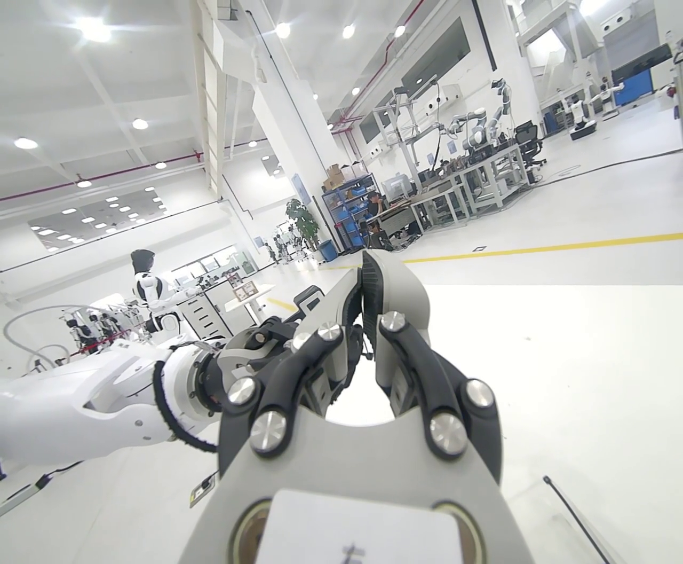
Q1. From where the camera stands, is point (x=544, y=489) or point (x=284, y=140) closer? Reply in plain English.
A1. Point (x=544, y=489) is nearer the lens.

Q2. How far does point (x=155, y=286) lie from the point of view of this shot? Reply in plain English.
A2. It's 2.30 m away.

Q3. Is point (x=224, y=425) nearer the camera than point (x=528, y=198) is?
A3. Yep.

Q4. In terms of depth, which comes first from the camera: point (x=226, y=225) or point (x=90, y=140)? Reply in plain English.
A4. It's point (x=90, y=140).

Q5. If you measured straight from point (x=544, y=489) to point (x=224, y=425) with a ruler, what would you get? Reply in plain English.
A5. It comes to 0.33 m.

